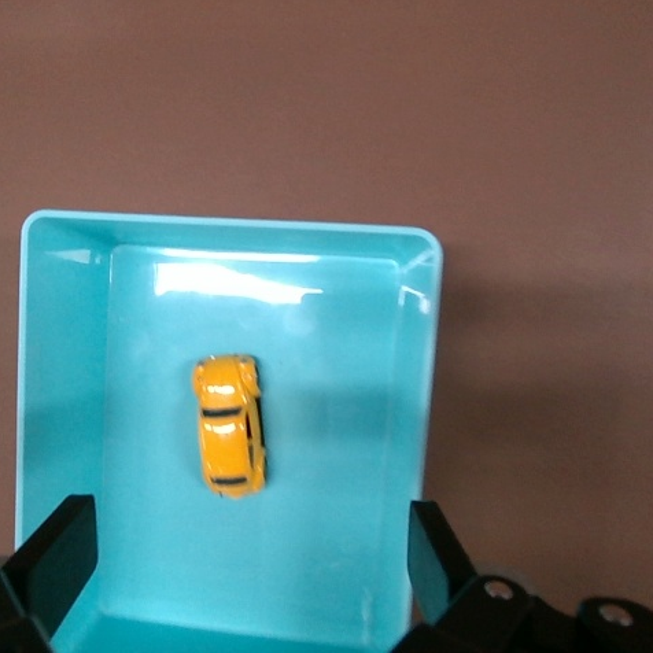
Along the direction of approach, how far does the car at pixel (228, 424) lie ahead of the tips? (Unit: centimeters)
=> 20.4
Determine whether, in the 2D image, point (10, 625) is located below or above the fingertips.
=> below
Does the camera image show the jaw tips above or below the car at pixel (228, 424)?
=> below
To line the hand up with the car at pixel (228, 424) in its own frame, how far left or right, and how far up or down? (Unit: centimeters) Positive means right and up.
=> (-3.1, -2.2)
